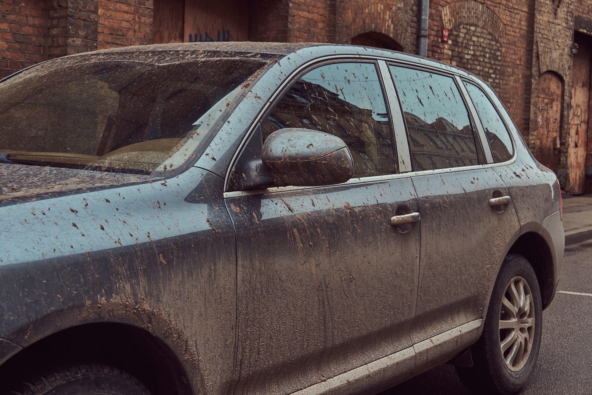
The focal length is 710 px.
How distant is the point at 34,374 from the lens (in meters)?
1.76

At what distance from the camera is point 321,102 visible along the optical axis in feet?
9.18

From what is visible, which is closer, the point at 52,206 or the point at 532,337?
the point at 52,206

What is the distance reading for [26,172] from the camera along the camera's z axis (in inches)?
86.2

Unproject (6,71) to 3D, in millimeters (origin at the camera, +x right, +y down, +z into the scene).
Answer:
(-3046, -1325, 7480)

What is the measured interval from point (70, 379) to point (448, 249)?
1.88 metres

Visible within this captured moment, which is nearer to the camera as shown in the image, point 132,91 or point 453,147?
point 132,91

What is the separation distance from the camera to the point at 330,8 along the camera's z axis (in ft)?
37.5

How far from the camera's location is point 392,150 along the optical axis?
10.0 ft

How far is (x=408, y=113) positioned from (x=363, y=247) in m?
0.83

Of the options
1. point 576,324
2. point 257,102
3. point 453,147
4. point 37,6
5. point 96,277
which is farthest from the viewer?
point 37,6

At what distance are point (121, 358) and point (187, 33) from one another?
27.8 ft

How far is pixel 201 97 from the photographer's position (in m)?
2.52

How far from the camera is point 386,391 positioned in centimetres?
412

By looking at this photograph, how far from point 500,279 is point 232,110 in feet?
6.46

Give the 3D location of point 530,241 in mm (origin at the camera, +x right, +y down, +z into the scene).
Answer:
(1358, 253, 4117)

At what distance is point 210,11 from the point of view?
1028 cm

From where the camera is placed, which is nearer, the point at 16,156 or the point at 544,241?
the point at 16,156

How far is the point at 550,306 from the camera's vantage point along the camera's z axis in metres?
6.49

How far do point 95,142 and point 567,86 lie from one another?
60.4 feet

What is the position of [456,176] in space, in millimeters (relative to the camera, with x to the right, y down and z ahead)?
(767, -102, 3402)

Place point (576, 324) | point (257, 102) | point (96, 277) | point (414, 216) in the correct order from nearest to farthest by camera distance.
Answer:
1. point (96, 277)
2. point (257, 102)
3. point (414, 216)
4. point (576, 324)

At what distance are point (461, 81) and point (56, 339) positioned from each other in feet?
8.90
